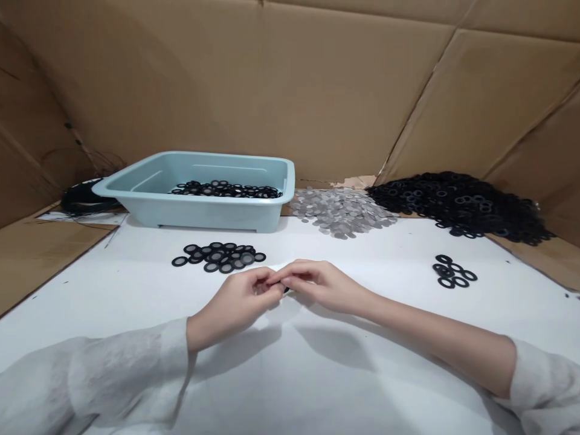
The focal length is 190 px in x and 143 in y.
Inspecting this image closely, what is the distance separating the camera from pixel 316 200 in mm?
498

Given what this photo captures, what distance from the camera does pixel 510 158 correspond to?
0.55 m

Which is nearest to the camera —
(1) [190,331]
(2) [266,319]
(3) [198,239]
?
(1) [190,331]

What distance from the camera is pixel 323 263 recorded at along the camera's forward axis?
0.23 metres

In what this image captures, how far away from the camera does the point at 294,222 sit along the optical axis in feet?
1.44

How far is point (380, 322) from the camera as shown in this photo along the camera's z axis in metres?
0.20

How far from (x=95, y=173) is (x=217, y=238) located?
0.42 metres

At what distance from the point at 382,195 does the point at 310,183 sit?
20.6cm

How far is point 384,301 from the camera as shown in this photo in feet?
0.70

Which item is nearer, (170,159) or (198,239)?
(198,239)

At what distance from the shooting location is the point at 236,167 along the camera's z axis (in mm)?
496

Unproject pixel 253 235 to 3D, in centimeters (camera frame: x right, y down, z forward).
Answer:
(-7.2, 4.8, 38.5)

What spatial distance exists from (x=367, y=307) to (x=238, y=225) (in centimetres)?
27.4

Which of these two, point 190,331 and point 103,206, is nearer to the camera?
point 190,331

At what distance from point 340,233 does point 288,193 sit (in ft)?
0.56

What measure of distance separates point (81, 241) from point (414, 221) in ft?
2.25

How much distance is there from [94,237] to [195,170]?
0.27 metres

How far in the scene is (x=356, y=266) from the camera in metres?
0.34

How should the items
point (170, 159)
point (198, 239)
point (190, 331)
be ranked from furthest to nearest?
point (170, 159) > point (198, 239) > point (190, 331)

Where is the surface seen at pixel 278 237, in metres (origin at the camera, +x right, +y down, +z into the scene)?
(-0.023, 0.053, 0.389)

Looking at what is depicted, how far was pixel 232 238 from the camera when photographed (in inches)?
14.71

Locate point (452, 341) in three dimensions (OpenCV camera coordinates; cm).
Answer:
(15.6, 15.8, 19.1)
